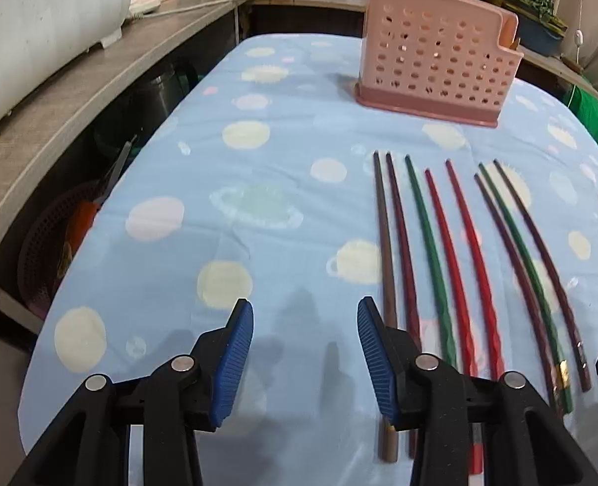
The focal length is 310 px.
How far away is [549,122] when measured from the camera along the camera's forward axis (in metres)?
0.340

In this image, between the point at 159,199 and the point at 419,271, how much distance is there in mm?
204

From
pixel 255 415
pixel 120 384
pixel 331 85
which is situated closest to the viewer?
pixel 120 384

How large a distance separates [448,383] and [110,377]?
0.179 m

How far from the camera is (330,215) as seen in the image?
0.221 m

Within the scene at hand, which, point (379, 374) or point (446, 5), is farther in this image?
point (446, 5)

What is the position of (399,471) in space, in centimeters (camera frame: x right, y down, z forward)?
(5.3, 12.4, 12.3)

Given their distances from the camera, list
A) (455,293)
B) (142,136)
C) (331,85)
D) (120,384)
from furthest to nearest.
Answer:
(142,136)
(331,85)
(455,293)
(120,384)

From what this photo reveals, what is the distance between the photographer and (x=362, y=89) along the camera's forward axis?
30.5cm

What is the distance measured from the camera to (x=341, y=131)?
28.0 cm

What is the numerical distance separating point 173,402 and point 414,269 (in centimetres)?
17.4

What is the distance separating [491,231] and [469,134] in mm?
140

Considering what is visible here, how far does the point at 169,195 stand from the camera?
0.754 feet

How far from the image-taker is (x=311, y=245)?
20.6cm

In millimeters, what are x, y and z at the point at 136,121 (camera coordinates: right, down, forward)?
(-330, -239, 516)

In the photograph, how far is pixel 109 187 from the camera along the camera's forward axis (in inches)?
18.85

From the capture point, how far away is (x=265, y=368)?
6.27 inches

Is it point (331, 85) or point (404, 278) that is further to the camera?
point (331, 85)

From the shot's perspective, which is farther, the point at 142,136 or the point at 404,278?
the point at 142,136

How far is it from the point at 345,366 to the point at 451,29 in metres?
0.311

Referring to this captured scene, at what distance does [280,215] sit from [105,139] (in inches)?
21.27

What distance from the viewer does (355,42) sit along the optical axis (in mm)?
454

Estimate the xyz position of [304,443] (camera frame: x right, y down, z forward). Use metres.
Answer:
(0.003, 0.106, 0.135)
